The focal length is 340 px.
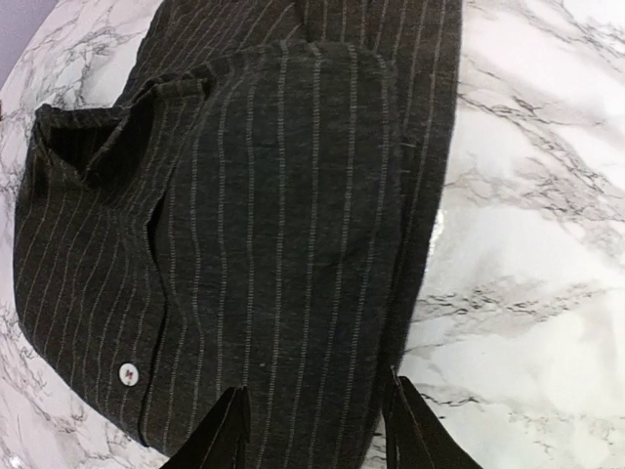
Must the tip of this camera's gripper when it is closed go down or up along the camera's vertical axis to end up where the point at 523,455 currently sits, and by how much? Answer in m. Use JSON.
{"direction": "down", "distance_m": 0.055}

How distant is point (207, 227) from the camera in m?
0.133

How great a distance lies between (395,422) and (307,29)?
19.7 centimetres

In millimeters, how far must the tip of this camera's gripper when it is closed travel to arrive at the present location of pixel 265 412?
51

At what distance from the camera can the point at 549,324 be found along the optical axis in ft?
0.405

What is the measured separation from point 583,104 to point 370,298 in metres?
0.168

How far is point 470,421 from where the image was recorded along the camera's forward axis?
0.407 ft

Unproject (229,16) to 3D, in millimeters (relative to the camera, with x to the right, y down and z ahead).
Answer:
(-48, -138, 182)

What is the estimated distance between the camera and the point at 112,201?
0.566 ft

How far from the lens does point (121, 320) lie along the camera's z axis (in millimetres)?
156

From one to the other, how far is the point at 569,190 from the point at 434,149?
77 millimetres

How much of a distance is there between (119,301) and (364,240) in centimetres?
13.1

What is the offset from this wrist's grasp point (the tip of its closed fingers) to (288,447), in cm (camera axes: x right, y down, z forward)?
(-0.8, 4.3, 3.4)

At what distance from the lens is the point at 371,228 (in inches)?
4.74

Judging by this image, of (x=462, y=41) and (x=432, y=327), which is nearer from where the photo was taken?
(x=432, y=327)

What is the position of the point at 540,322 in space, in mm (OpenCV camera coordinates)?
(109, 42, 125)

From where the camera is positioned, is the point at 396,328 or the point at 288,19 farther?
the point at 288,19

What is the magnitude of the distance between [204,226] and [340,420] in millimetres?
99

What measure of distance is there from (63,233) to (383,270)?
18.3 cm

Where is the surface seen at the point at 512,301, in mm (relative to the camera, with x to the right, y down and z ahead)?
(95, 32, 131)

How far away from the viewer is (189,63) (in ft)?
0.601

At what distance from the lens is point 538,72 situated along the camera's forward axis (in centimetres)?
14.9

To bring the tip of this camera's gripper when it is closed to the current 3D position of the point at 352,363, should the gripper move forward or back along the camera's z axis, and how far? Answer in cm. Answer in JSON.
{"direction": "forward", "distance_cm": 3.2}

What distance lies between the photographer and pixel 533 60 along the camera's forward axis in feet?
0.495
